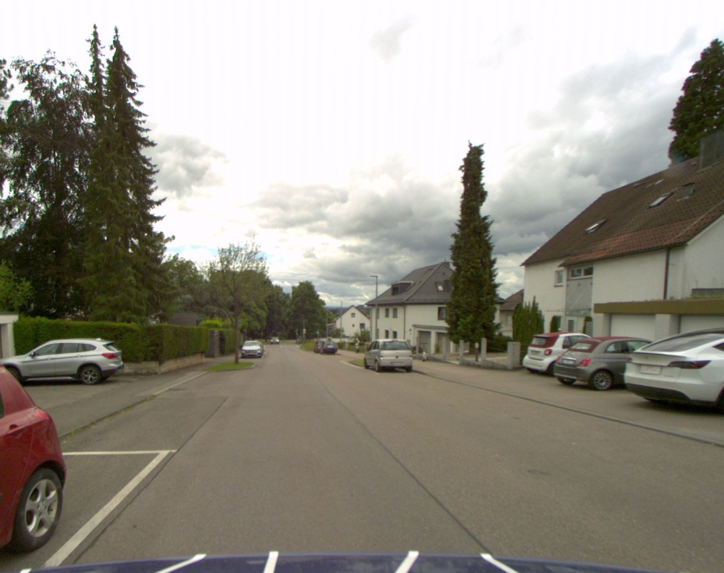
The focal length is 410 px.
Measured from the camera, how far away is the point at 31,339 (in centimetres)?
1394

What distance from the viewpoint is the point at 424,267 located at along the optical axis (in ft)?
188

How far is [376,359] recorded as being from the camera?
20.2m

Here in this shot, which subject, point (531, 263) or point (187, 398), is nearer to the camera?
point (187, 398)

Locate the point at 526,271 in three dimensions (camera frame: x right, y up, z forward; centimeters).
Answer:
(1085, 77, 3232)

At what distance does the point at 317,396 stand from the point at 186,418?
4.26 meters

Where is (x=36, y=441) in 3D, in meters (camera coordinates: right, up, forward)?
(-2.56, -1.19, 2.67)

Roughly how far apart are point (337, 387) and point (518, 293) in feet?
175

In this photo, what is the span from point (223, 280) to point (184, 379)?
26.2ft

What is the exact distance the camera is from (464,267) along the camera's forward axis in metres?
26.6

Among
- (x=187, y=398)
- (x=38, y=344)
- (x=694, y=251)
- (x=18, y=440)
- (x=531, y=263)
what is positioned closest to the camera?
(x=18, y=440)

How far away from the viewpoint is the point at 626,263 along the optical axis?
73.0ft

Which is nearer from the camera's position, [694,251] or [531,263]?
[694,251]

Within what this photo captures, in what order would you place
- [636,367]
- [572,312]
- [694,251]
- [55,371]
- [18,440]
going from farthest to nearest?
1. [572,312]
2. [694,251]
3. [55,371]
4. [636,367]
5. [18,440]

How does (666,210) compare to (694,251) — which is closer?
(694,251)

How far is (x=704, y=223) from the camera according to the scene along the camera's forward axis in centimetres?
1952

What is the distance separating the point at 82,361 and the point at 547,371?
16.4m

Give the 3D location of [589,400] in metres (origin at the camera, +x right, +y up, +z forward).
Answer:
(5.64, -3.01, 11.84)

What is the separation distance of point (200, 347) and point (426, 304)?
29.3 meters

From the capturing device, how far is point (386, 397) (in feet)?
38.8

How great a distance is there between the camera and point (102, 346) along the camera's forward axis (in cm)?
1290

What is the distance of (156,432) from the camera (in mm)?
6833

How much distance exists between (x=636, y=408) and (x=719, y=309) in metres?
5.48
